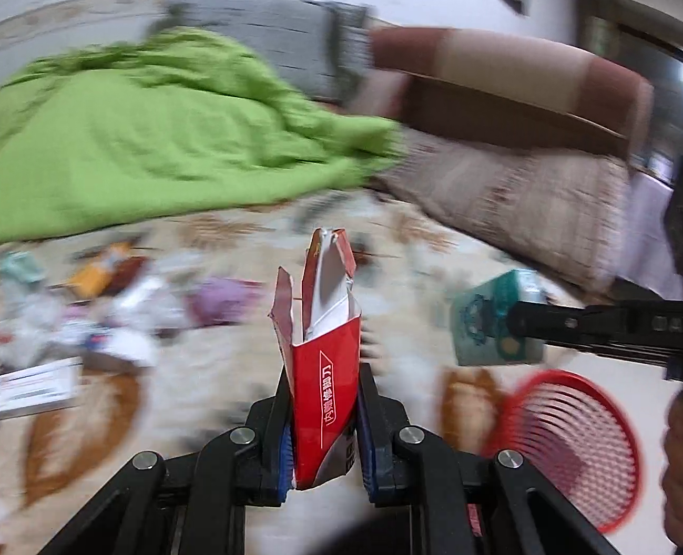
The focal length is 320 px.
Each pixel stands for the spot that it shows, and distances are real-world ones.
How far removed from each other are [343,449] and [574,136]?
835 mm

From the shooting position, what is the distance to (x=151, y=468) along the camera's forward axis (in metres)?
0.058

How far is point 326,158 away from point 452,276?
41.6 centimetres

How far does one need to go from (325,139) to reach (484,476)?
29.01 inches

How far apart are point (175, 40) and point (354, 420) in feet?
3.064

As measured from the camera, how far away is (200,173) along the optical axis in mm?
576

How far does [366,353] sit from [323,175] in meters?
0.496

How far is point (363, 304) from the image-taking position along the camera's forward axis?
383mm

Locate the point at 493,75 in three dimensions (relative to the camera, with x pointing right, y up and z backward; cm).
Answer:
(40.9, 53.9, -66.7)

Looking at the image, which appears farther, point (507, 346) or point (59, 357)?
point (59, 357)

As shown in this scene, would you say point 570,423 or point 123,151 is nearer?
point 570,423

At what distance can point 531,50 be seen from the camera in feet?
1.868

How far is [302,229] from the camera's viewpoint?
55.1 centimetres

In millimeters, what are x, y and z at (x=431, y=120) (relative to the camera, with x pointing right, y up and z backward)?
(290, 501, -916)

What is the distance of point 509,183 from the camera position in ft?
2.049

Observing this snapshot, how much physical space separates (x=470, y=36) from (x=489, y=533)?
3.477 feet

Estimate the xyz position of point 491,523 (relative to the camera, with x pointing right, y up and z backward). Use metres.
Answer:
(0.035, -0.056, -0.052)

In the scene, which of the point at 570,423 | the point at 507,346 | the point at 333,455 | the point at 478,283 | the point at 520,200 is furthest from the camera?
the point at 520,200

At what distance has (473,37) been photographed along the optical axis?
0.687m

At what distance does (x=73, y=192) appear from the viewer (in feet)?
1.359

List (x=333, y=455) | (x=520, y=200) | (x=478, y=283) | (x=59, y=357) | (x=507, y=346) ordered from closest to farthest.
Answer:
1. (x=333, y=455)
2. (x=507, y=346)
3. (x=59, y=357)
4. (x=478, y=283)
5. (x=520, y=200)

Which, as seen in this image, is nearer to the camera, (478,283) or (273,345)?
(273,345)

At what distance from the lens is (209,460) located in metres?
0.065
